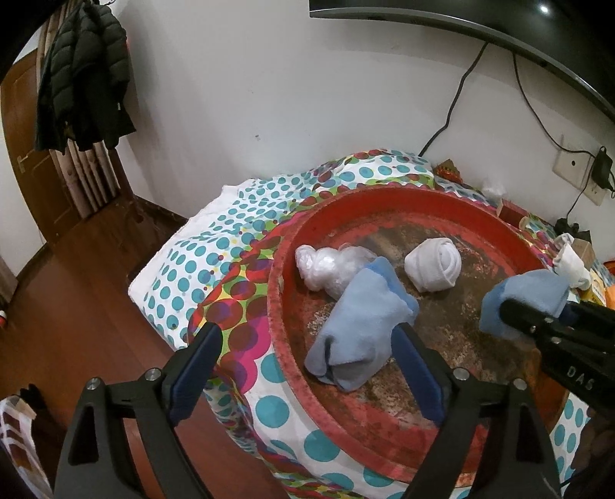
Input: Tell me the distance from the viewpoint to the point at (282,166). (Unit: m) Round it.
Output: 0.64 m.
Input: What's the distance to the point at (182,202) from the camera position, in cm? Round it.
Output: 112 cm.
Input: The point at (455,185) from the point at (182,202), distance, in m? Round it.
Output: 1.23 m.
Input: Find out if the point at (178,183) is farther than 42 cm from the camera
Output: Yes.
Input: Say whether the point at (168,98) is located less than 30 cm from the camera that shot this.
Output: No.
